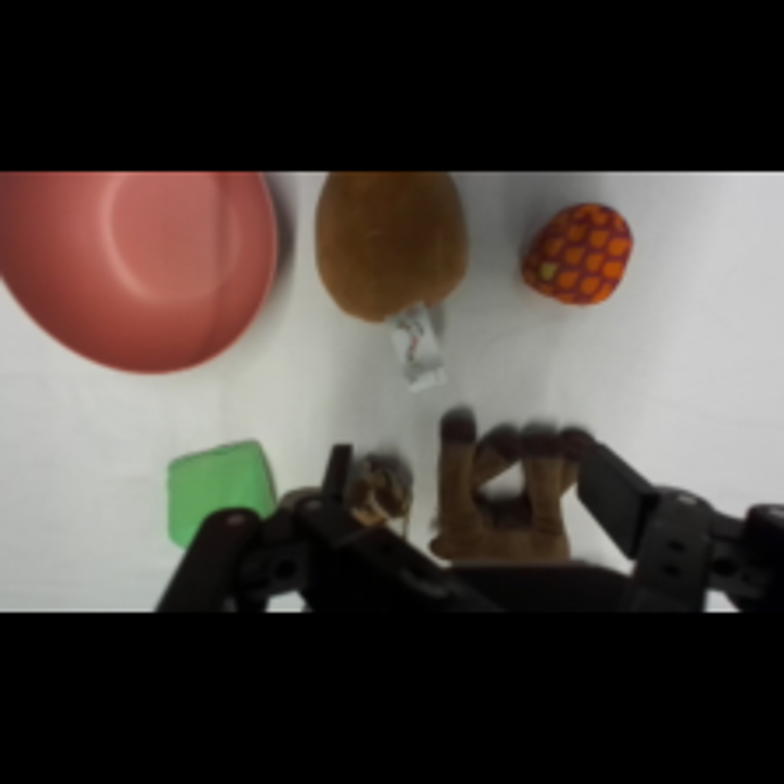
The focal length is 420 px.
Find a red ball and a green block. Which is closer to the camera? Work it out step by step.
Red ball: pixel (579, 253), depth ≈ 26.5 cm
Green block: pixel (218, 491), depth ≈ 34.6 cm
Depths: 26.5 < 34.6
Closer: red ball
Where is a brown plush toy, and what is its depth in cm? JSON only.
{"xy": [502, 544], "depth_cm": 34.2}
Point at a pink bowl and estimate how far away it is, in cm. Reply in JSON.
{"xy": [141, 264], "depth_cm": 31.2}
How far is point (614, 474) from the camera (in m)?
0.13
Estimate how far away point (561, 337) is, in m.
0.33
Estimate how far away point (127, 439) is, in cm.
36.2
